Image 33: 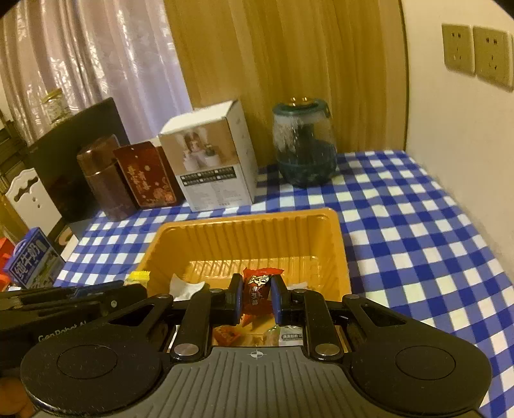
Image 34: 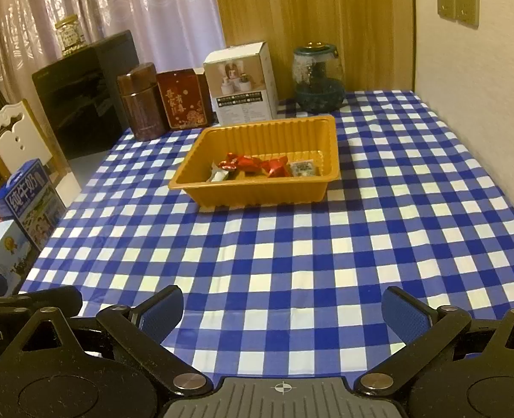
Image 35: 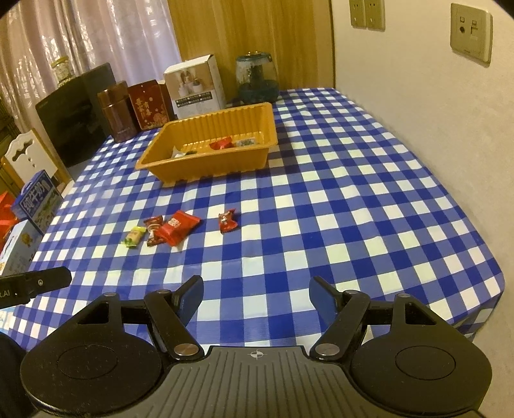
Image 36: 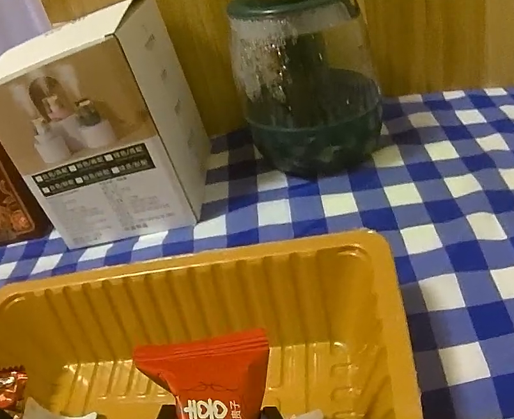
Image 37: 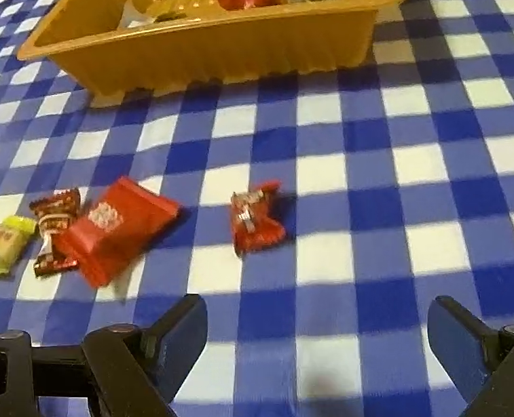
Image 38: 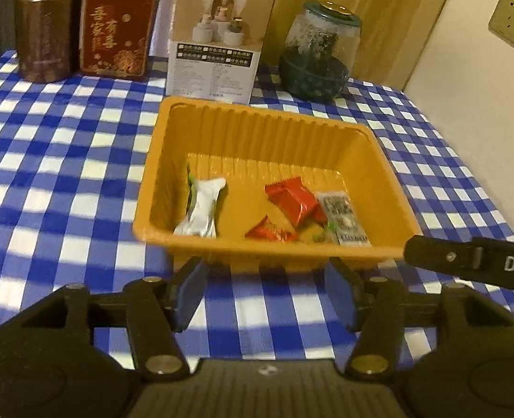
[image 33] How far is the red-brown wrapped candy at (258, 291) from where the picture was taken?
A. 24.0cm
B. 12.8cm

B

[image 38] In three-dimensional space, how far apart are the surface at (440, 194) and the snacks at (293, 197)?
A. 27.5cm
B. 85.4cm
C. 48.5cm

A

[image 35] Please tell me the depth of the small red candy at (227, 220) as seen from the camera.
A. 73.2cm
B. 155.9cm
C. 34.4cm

C

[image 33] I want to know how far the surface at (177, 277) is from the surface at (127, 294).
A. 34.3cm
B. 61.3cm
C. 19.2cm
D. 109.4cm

C

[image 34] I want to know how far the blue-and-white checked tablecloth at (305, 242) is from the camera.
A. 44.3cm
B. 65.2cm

A

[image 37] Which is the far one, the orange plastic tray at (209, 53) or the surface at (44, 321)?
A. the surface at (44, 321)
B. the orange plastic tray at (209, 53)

B

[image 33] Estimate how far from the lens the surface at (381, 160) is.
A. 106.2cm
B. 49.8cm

B

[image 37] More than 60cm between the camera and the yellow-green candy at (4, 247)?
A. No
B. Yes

A

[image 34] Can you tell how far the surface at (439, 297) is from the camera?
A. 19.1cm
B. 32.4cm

B

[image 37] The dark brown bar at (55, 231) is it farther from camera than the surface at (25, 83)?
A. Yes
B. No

B

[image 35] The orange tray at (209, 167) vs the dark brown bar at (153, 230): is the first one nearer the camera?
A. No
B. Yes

A

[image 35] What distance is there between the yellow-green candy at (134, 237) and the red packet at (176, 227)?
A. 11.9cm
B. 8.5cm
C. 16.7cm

B

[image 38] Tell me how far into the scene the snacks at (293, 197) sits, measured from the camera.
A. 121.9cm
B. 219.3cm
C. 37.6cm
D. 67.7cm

C

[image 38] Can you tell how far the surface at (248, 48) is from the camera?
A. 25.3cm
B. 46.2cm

B

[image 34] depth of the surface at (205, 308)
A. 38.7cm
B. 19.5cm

A

